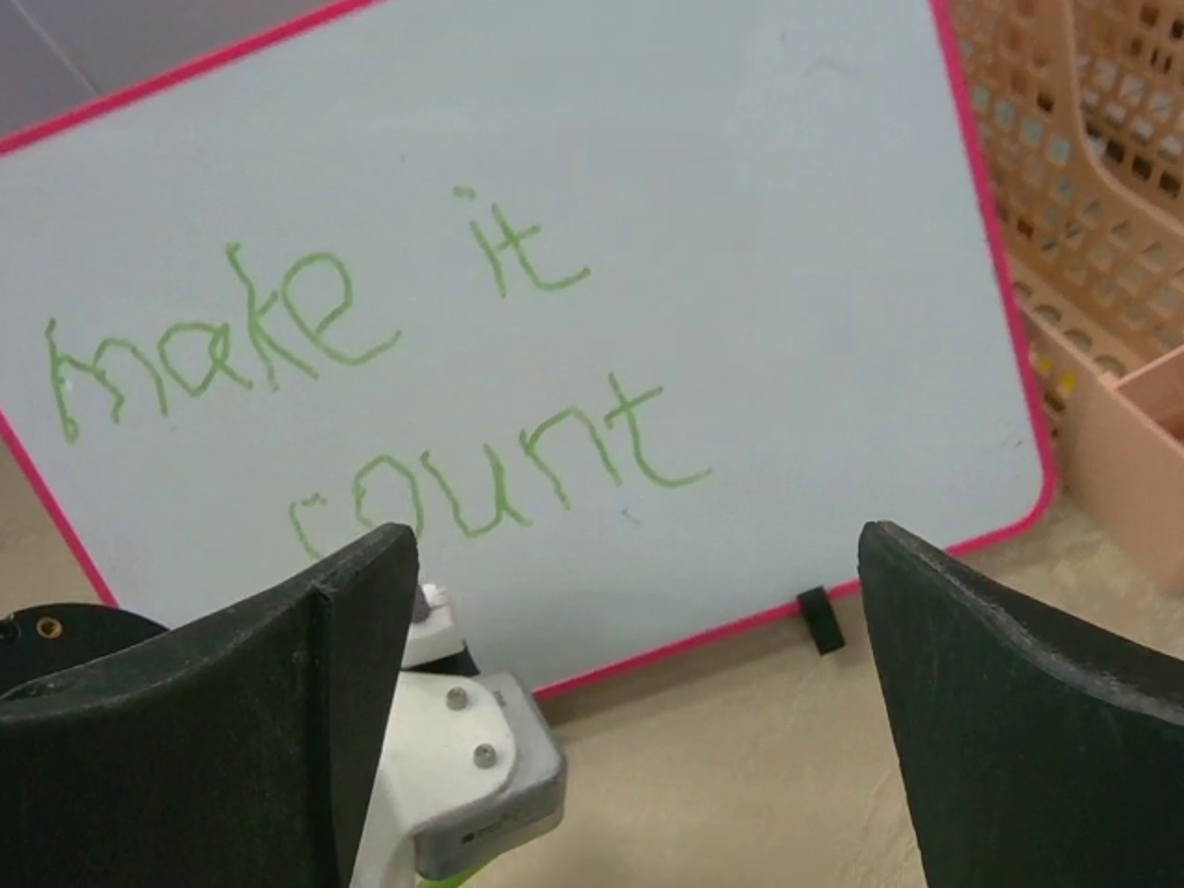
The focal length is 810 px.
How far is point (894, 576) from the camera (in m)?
0.130
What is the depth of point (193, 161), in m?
0.312
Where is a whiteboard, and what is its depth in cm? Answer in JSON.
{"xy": [513, 272], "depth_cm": 32.6}
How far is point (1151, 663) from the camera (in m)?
0.085
